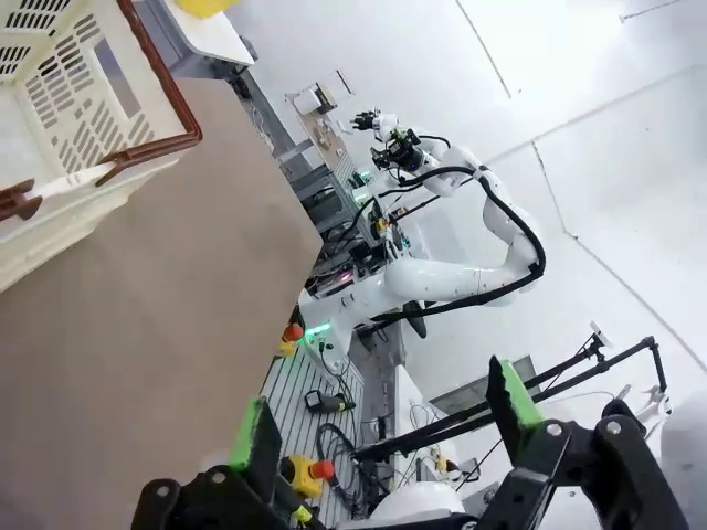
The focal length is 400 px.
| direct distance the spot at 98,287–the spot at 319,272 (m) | 2.74 |
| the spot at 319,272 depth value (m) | 3.15 |
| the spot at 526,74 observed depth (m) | 3.69 |
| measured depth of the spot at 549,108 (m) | 3.84 |
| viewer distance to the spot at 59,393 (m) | 0.30 |
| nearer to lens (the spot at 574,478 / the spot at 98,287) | spot at 574,478 |
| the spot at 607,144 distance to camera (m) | 3.92 |
